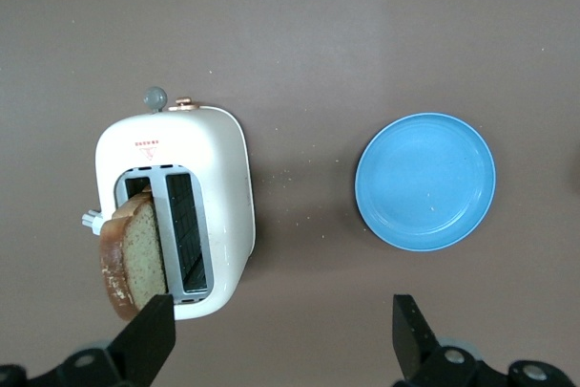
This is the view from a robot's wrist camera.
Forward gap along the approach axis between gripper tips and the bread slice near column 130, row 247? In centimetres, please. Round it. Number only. 16
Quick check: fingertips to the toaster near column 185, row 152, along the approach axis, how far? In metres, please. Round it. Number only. 0.20
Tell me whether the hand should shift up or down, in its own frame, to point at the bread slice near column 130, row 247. down
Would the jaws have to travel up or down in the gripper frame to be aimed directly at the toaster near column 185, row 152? up
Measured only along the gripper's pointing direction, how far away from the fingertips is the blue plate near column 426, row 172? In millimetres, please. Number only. 371
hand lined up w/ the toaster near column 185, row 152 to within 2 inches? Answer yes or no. no
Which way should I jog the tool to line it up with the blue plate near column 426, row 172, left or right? right
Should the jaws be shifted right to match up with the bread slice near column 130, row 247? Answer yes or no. no
